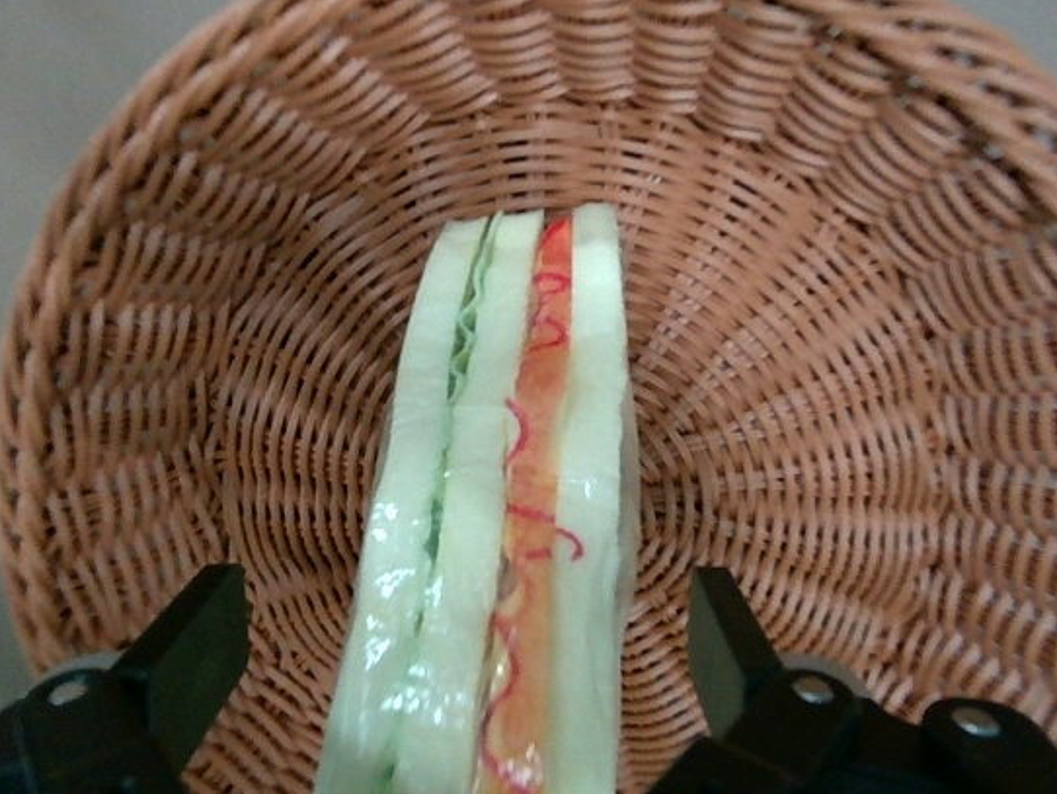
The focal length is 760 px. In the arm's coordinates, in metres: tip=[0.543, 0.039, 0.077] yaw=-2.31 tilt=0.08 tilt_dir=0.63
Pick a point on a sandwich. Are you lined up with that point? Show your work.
Sandwich: at (506, 502)
Going straight down, the gripper lands at: (473, 578)
Gap right in the picture ≈ 0.010 m
Gap up in the picture ≈ 0.022 m
Picture right, in the arm's axes = (cos(yaw), sin(yaw)) = (cos(-2.31), sin(-2.31)) = (-0.674, -0.739)
Picture up, in the arm's axes = (-sin(yaw), cos(yaw)) = (0.739, -0.674)
Move = gap right × picture right + gap up × picture up = 0.010 × (-0.674, -0.739) + 0.022 × (0.739, -0.674) = (0.010, -0.022) m
Target = tip + move = (0.543, 0.039) + (0.010, -0.022) = (0.553, 0.017) m
Length of the move = √(0.010² + (-0.022)²) = 0.024 m
Lined up (within 0.02 m)? 0.024 ≥ 0.02, so no
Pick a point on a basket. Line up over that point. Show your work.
Basket: at (837, 307)
Going straight down, the gripper lands at: (473, 578)
Gap right in the picture ≈ 0.092 m
Gap up in the picture ≈ 0.052 m
Picture right, in the arm's axes = (cos(yaw), sin(yaw)) = (cos(-2.31), sin(-2.31)) = (-0.674, -0.739)
Picture up, in the arm's axes = (-sin(yaw), cos(yaw)) = (0.739, -0.674)
Move = gap right × picture right + gap up × picture up = 0.092 × (-0.674, -0.739) + 0.052 × (0.739, -0.674) = (-0.024, -0.103) m
Target = tip + move = (0.543, 0.039) + (-0.024, -0.103) = (0.519, -0.064) m
Length of the move = √((-0.024)² + (-0.103)²) = 0.106 m
Lined up to begin with (within 0.02 m)? 0.106 ≥ 0.02, so no
